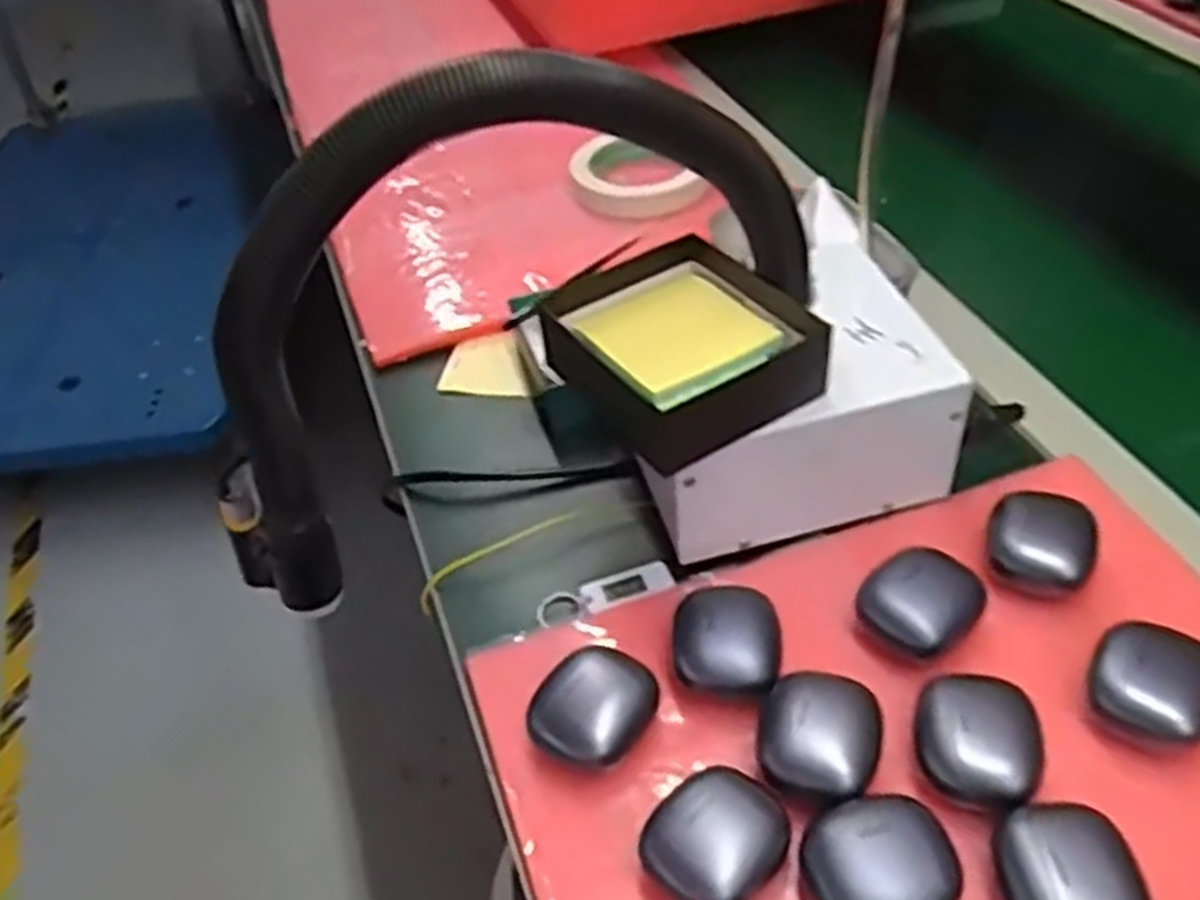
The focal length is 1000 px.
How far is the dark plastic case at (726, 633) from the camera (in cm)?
46.6
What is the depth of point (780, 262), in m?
0.449
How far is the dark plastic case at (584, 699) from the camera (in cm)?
44.8
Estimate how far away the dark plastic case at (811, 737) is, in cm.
43.0
